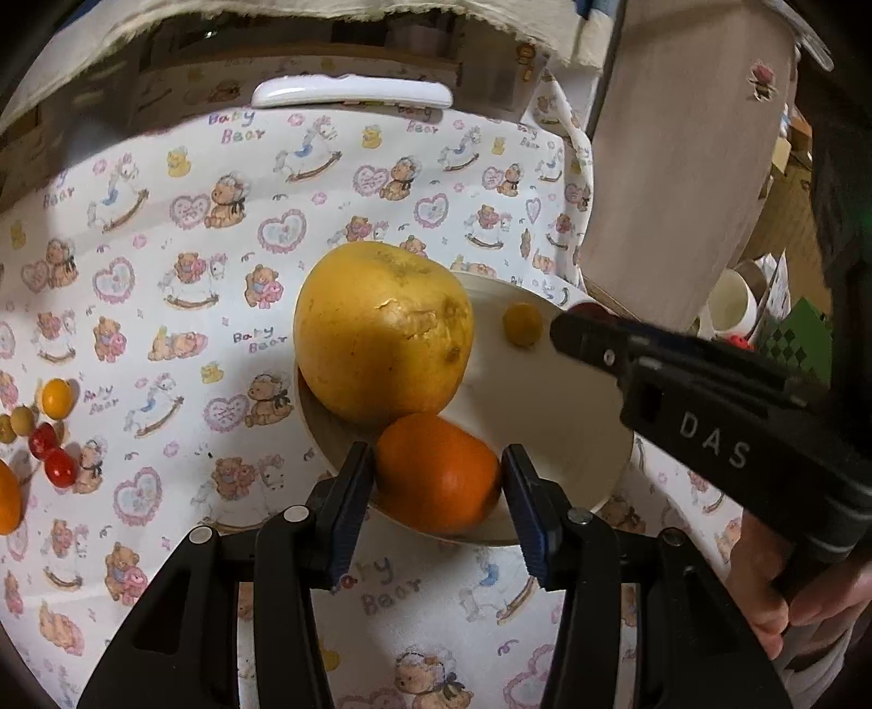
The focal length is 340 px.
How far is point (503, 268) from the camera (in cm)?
31.6
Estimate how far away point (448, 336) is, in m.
0.131
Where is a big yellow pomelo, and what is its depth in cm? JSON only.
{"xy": [382, 331], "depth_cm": 12.0}
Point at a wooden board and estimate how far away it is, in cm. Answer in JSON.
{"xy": [682, 162], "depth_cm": 21.9}
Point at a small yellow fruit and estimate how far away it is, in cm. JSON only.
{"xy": [521, 325], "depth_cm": 22.2}
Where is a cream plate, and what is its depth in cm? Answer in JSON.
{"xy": [551, 403], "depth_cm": 20.0}
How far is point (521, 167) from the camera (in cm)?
29.1
